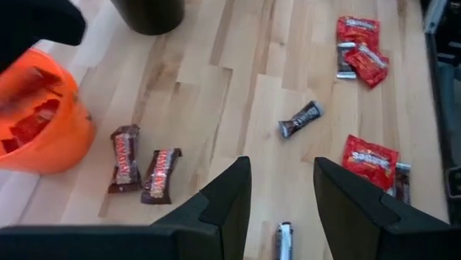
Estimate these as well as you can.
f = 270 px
Query: In a straight line, how far is the red packet at pixel <369, 159> from the fingertips? A rough figure will do.
Result: 34 centimetres away.
Query: In this image, how far are the gripper's fingertips from the orange cup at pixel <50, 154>? A rough figure will do.
Result: Around 32 centimetres, I'd say.
